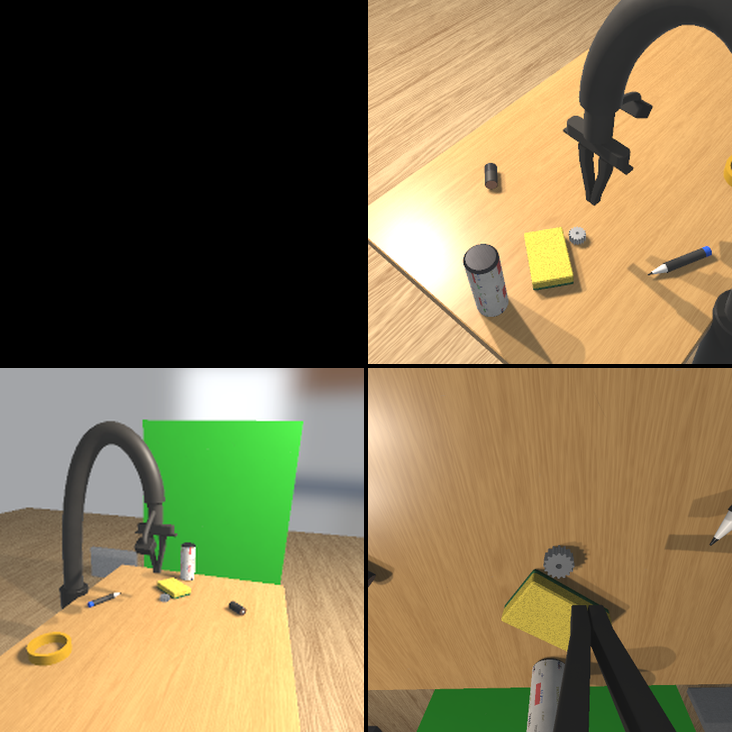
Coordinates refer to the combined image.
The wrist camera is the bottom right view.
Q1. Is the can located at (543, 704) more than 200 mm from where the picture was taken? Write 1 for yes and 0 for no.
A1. 1

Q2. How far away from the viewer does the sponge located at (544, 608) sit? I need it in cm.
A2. 25.0 cm

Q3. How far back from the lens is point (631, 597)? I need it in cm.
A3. 27.0 cm

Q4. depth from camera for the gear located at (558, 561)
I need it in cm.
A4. 22.9 cm

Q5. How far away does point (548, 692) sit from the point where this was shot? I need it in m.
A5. 0.288 m

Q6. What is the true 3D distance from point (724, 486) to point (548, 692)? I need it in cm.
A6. 28.9 cm

